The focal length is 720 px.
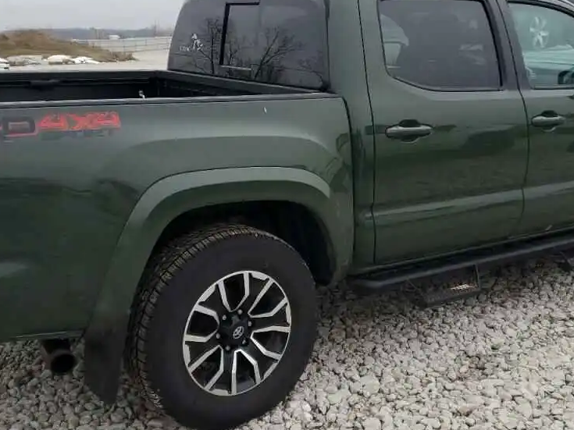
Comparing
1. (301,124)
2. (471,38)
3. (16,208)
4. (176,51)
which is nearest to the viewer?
(16,208)

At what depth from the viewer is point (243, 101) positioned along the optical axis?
295 centimetres

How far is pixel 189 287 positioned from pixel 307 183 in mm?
651

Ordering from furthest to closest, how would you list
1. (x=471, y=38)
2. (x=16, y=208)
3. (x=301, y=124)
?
1. (x=471, y=38)
2. (x=301, y=124)
3. (x=16, y=208)

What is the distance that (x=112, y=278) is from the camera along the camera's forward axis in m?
2.72

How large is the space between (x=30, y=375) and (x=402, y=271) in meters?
1.88

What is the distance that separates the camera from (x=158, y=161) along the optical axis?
2.73m

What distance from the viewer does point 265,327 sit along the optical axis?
3118mm

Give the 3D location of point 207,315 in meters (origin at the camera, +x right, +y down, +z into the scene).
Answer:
(-0.32, 0.41, 2.98)

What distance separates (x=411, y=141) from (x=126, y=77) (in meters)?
1.99

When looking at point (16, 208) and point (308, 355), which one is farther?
point (308, 355)

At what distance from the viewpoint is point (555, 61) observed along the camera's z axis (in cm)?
402

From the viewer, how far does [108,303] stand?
2.74m

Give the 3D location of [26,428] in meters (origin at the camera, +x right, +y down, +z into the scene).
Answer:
(-1.11, 0.91, 3.16)

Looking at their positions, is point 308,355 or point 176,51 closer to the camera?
point 308,355

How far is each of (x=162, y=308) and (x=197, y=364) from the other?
0.30m

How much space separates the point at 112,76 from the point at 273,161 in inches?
74.7

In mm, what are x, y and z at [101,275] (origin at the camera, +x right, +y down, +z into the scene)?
(-683, 223, 2704)

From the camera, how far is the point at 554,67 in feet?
13.1

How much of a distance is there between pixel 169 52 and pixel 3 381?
84.1 inches

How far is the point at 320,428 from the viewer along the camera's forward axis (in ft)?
10.4

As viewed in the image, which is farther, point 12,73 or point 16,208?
point 12,73

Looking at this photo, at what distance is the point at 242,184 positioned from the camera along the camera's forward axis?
292 centimetres
